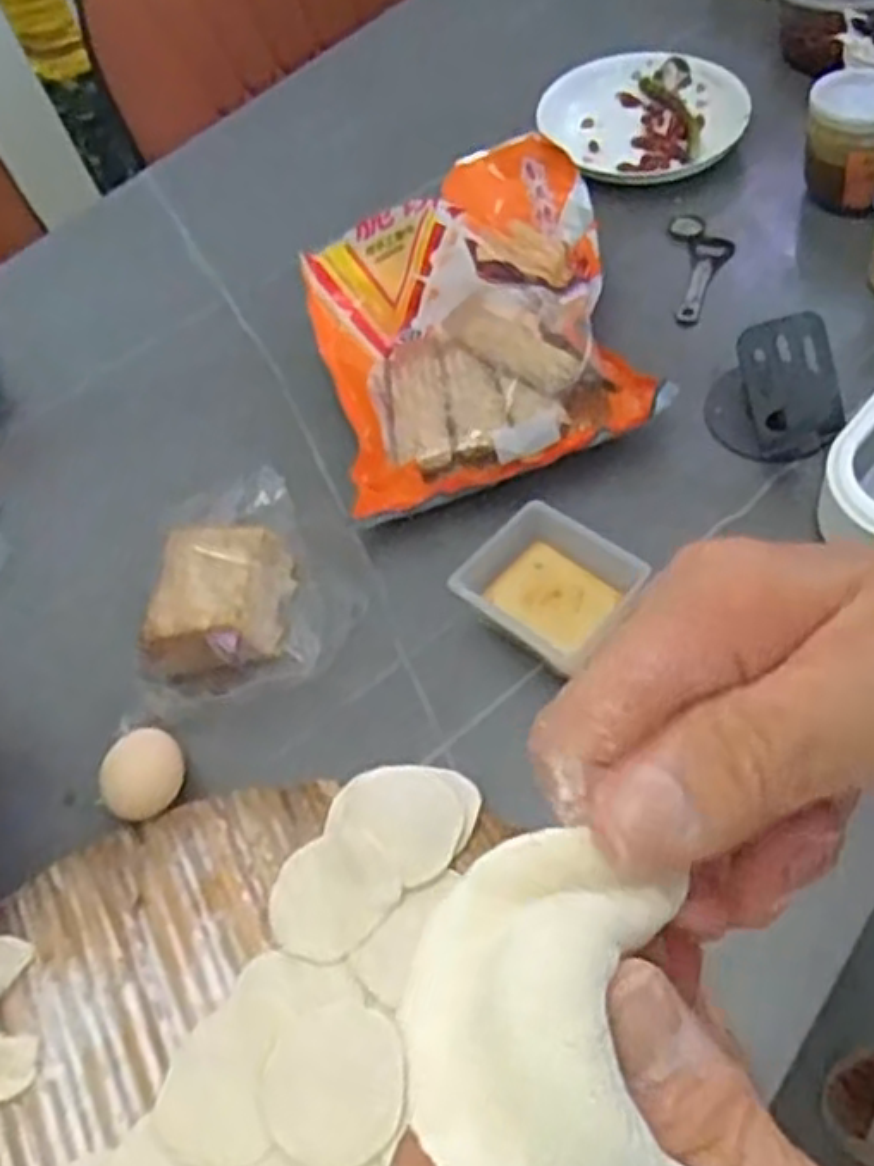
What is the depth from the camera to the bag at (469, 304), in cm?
73.0
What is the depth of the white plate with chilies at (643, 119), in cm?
92.0
